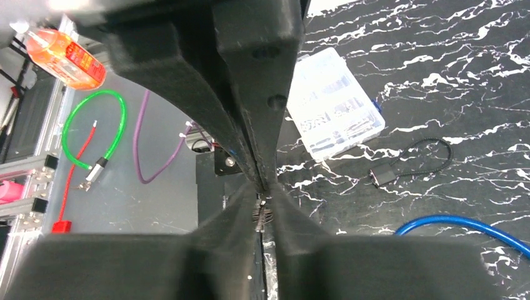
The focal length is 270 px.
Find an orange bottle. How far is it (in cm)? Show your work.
Pixel: (57, 54)
Opposite edges: (46, 70), (68, 36)
Span in the image = √((68 - 46)² + (70 - 36)²) = 40 px
Physical span ≈ 9.8 cm
Distance = focal length × physical span / span in the image = 270 × 9.8 / 40 = 66.2 cm
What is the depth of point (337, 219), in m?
0.45
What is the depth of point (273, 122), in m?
0.12
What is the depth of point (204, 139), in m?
0.58
